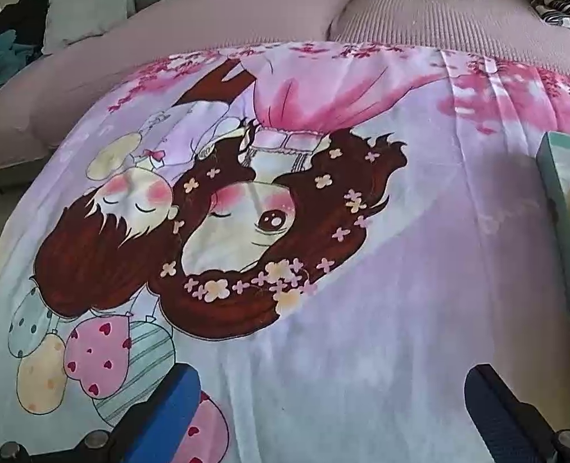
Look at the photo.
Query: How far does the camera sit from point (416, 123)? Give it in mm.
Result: Somewhere near 273 millimeters.
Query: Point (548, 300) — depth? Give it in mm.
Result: About 162 millimeters from the camera.
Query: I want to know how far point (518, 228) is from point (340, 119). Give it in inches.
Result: About 6.8 inches apart.
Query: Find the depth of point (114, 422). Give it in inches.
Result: About 6.8 inches.
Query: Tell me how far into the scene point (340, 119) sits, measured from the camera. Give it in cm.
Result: About 29.1 centimeters.
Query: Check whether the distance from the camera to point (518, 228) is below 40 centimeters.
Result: Yes.
